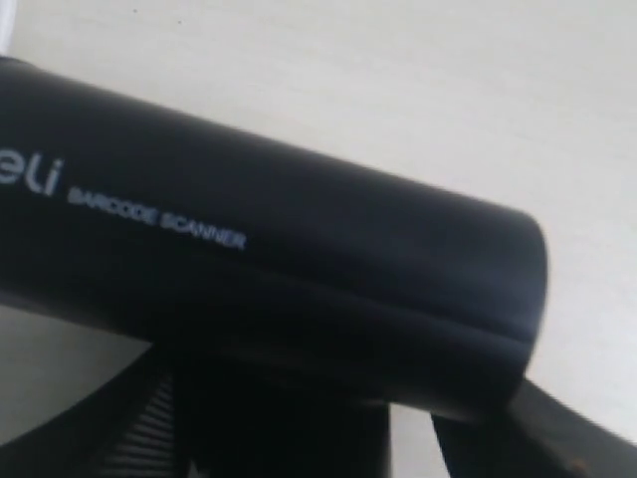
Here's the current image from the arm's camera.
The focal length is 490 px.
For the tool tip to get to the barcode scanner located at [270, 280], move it one centimetre left, four centimetres up and four centimetres back.
